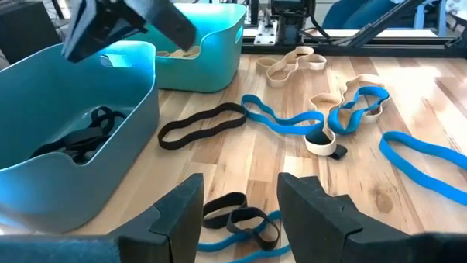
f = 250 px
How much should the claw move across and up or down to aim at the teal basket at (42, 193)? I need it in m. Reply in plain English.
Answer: Adjust 0.165 metres to the left and 0.061 metres down.
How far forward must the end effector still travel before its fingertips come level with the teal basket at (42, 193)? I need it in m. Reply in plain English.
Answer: 0.090 metres ahead.
